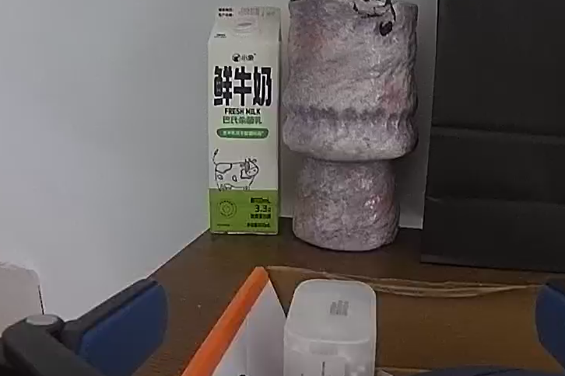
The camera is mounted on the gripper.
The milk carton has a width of 72 mm.
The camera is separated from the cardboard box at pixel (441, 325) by 337 mm.
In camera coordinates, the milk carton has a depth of 582 mm.
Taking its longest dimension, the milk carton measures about 235 mm.
